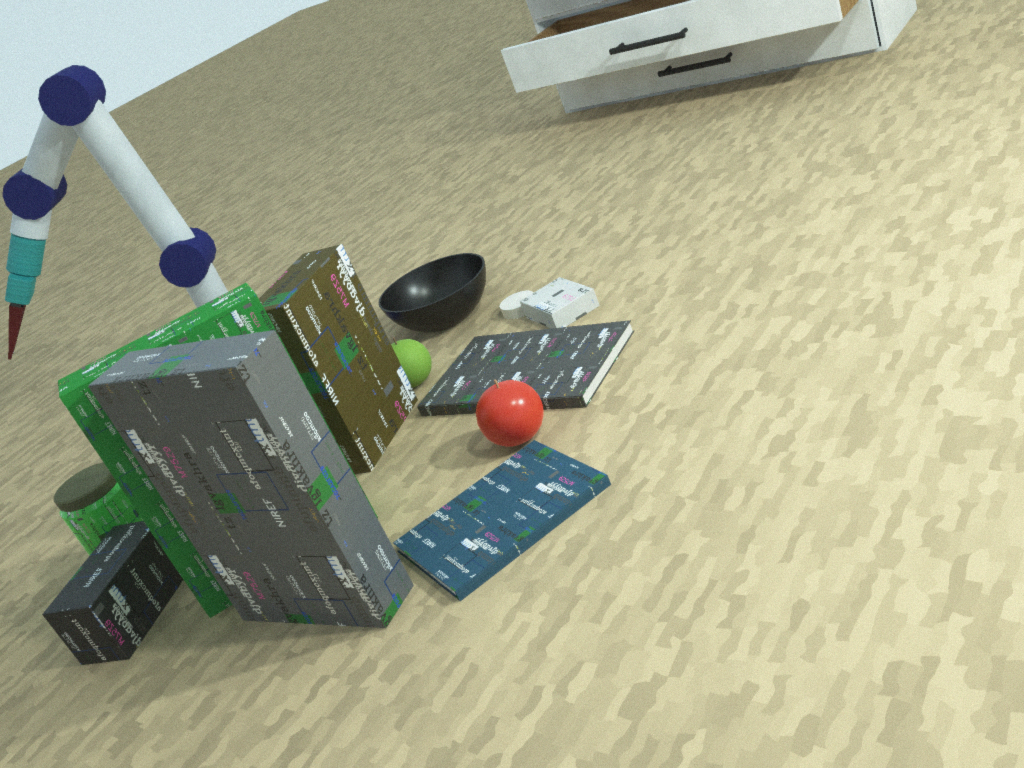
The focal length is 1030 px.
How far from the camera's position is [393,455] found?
3.959 ft

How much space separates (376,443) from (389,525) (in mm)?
153

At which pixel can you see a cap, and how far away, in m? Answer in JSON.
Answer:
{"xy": [514, 305], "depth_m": 1.407}

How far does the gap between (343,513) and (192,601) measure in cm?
30.2

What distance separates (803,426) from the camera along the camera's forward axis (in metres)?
0.963

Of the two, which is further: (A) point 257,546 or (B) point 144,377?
(A) point 257,546

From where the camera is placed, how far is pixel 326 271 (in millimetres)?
1169

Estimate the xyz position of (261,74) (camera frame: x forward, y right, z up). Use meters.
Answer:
(4.741, -1.153, 1.425)

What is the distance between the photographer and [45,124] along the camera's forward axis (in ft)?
4.809

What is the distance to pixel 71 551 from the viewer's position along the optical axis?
1.304 m

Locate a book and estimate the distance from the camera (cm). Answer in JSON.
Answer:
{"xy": [500, 517], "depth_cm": 99.7}

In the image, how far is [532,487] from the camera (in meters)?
1.020

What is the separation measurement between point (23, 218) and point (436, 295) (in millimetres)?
633

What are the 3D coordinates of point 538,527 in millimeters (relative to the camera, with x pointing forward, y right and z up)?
(961, 25, -134)

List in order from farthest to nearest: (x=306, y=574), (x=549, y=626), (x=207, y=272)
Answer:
(x=207, y=272) > (x=306, y=574) > (x=549, y=626)

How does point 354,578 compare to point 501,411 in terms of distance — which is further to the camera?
point 501,411

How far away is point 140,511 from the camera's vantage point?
99.3 centimetres

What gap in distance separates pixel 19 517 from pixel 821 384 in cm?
111.1

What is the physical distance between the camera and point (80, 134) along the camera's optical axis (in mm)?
1461
